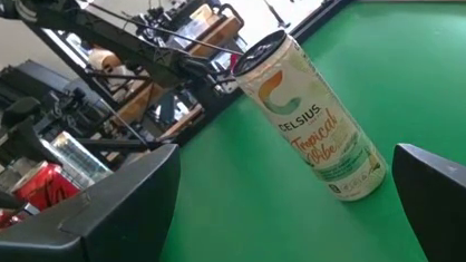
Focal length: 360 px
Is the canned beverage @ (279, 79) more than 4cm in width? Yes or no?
yes

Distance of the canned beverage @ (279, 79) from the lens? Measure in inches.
10.6in

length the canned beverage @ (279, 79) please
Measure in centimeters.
16.5cm

